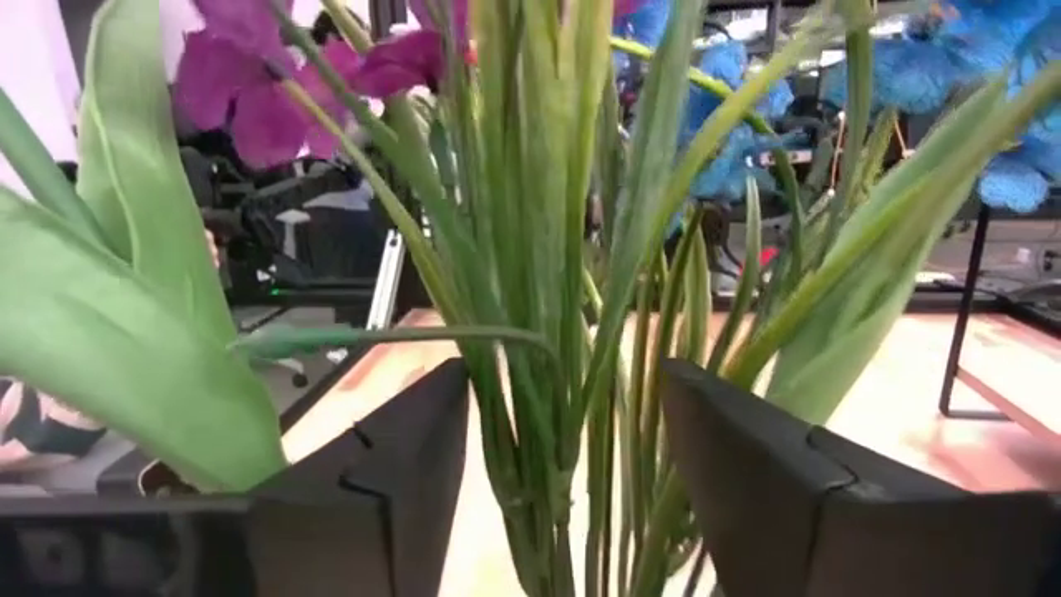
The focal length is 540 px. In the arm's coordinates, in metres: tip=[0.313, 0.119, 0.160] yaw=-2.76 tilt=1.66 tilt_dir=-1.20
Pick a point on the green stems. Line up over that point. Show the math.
Green stems: at (556, 382)
Going straight down, the gripper lands at: (579, 385)
Offset right in the image ≈ -0.005 m
Offset up in the image ≈ 0.001 m
Image right, in the arm's axes = (cos(yaw), sin(yaw)) = (cos(-2.76), sin(-2.76)) = (-0.928, -0.372)
Image up, in the arm's axes = (-sin(yaw), cos(yaw)) = (0.372, -0.928)
Move = offset right × image right + offset up × image up = -0.005 × (-0.928, -0.372) + 0.001 × (0.372, -0.928) = (0.005, 0.001) m
New position = tip + move = (0.313, 0.119) + (0.005, 0.001) = (0.318, 0.120) m
Distance to move = √(0.005² + 0.001²) = 0.005 m
Lined up before moving (within 0.02 m)? 0.005 < 0.02, so yes
